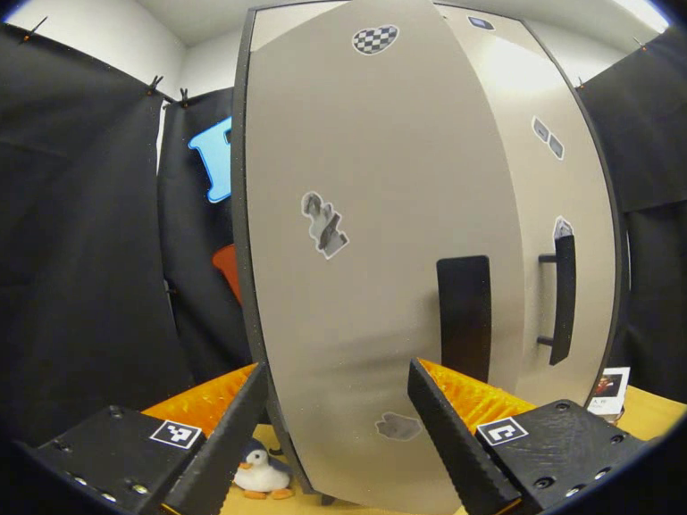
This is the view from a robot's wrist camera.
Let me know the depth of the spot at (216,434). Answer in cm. Its depth is about 7.1 centimetres.
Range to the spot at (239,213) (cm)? Close to 29.5 centimetres.
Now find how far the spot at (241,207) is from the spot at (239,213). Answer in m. About 0.008 metres.
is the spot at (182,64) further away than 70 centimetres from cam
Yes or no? yes
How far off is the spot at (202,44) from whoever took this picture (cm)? 113.2 centimetres.
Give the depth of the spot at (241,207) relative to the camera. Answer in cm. 29.3 centimetres from the camera.
